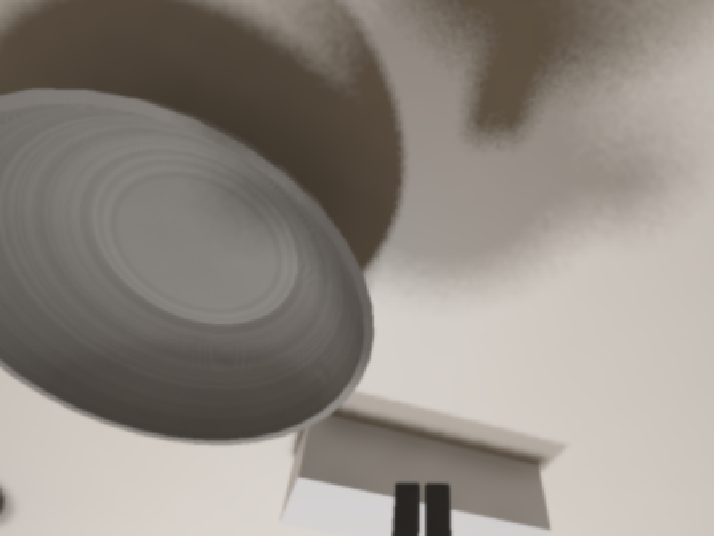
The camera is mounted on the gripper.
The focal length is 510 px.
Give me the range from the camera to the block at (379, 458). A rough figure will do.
about 226 millimetres
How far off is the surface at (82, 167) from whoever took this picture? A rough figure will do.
about 166 millimetres
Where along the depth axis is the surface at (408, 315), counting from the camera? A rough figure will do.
about 197 millimetres
